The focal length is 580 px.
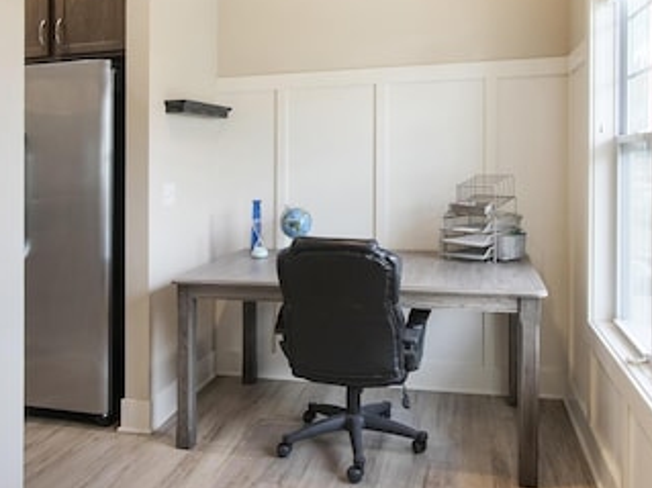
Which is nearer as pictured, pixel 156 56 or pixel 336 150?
pixel 156 56

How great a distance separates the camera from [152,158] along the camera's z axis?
2.81 meters

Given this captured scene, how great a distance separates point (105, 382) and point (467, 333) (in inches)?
76.9

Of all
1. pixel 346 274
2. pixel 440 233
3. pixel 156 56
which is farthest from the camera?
pixel 440 233

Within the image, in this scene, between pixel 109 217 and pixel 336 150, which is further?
pixel 336 150

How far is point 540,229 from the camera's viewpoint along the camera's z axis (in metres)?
3.25

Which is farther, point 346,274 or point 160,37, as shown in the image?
point 160,37

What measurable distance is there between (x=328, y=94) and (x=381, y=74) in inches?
13.3

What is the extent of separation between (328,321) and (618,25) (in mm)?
1716

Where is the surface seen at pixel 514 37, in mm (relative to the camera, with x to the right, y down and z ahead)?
(1038, -1153, 3155)

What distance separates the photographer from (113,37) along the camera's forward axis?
9.71ft

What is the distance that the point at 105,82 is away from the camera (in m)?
2.71

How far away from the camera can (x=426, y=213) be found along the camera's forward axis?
3381 mm

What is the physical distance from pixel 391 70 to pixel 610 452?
7.02ft

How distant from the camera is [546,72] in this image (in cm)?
311

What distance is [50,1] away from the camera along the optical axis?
3041 millimetres

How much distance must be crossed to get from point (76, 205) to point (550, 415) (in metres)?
2.63

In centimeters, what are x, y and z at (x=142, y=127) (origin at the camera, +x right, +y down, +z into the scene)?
(-91, -58, 277)

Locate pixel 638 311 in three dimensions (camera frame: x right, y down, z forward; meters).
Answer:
(1.17, 0.24, 2.28)

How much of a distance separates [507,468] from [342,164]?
1.77 m

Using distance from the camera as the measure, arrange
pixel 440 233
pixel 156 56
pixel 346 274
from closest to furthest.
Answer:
pixel 346 274, pixel 156 56, pixel 440 233

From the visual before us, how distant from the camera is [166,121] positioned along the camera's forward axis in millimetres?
2928

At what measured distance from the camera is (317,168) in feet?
11.4
